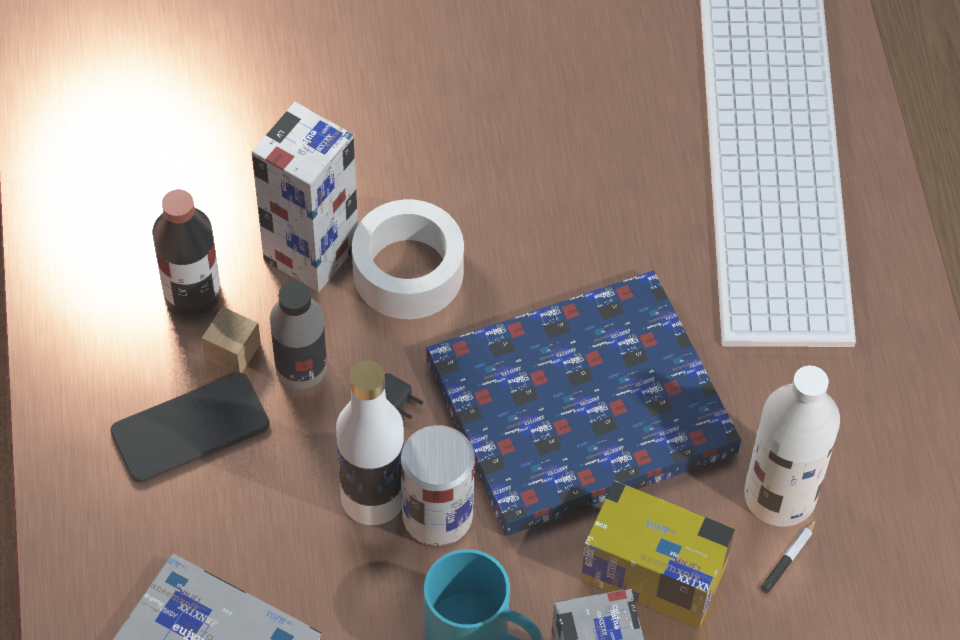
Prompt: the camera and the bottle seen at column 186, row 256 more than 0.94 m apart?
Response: Yes

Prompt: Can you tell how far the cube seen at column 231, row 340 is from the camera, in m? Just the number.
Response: 2.33

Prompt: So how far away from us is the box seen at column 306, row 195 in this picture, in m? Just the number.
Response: 2.26

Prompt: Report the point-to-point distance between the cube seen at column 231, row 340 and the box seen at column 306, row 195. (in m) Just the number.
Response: 0.17

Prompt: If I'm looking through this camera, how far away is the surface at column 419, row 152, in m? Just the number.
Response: 2.49

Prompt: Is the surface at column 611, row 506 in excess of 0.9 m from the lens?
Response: Yes

